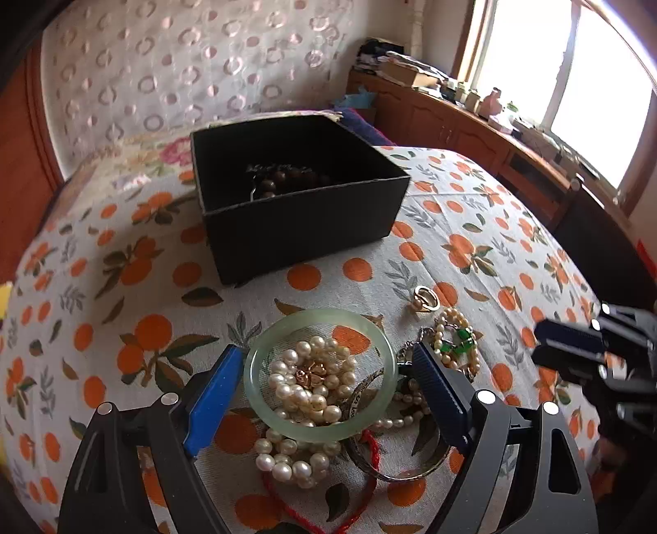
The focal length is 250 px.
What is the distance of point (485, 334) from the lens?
15.0cm

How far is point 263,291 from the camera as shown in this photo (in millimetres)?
149

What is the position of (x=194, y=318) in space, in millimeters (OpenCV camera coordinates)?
(-78, 23, 130)

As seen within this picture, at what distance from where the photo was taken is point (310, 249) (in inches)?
6.16

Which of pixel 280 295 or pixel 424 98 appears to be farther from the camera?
pixel 424 98

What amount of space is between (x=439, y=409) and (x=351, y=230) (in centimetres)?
11.8

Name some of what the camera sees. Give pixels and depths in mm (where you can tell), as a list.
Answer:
- black box [304,230]: 140 mm
- red cord [361,509]
- gold ring [425,298]
- bed [472,230]: 221 mm
- silver bangle [406,473]
- dark bead string [287,181]

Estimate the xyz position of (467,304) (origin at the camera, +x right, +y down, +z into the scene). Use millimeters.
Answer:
(101, 18, 163)

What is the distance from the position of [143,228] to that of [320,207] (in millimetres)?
153

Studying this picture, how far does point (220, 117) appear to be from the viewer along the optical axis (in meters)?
1.511

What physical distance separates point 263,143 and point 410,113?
1582mm

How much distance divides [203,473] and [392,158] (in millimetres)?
348

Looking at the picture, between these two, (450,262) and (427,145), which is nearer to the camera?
(450,262)

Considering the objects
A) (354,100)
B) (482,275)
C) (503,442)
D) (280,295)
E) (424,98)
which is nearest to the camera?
(503,442)

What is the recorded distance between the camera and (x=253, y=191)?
0.187 m

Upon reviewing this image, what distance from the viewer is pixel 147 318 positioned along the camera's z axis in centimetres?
12.4

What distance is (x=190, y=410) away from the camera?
6.4 centimetres

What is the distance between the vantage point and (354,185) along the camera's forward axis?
0.130 metres
